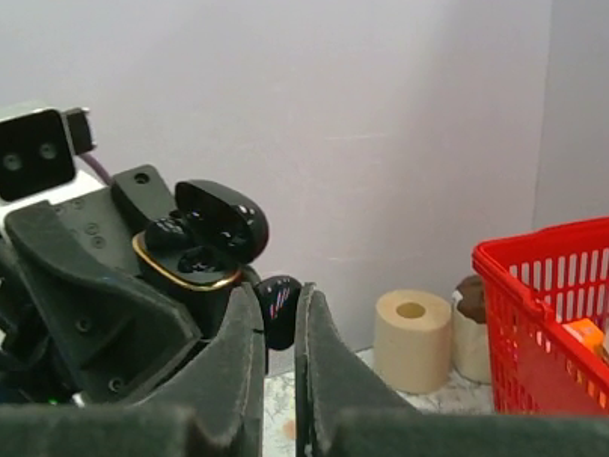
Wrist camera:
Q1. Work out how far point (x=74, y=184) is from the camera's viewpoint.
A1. approx. 12.0 in

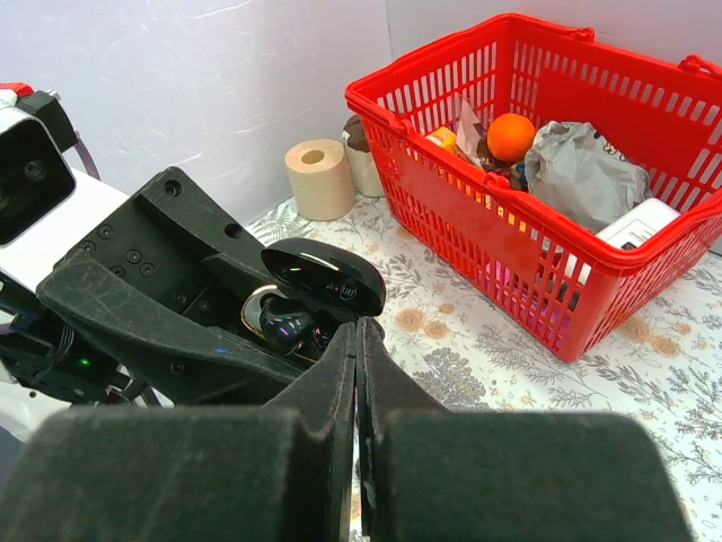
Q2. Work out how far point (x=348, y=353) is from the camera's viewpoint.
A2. approx. 4.4 in

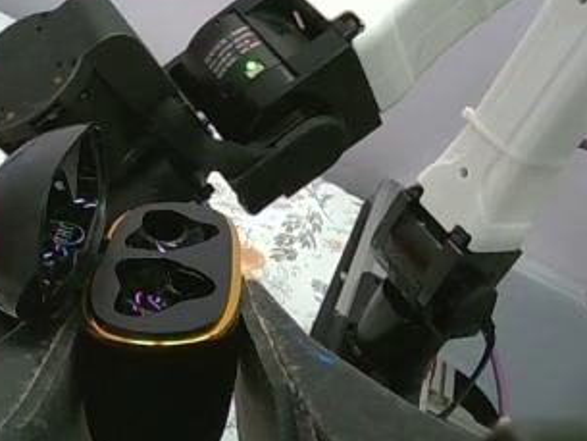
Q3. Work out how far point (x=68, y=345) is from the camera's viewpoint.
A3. approx. 4.0 in

